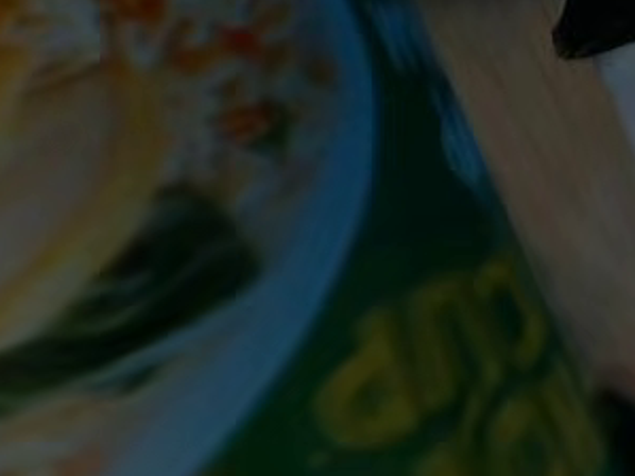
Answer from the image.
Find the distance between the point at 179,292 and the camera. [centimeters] approx. 6.0 centimeters
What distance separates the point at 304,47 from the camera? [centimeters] approx. 6.7 centimeters
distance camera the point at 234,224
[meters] approx. 0.062 meters
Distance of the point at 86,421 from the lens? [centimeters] approx. 6.3 centimeters
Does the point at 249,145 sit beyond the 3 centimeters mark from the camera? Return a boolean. true
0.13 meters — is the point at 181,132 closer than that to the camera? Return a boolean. true
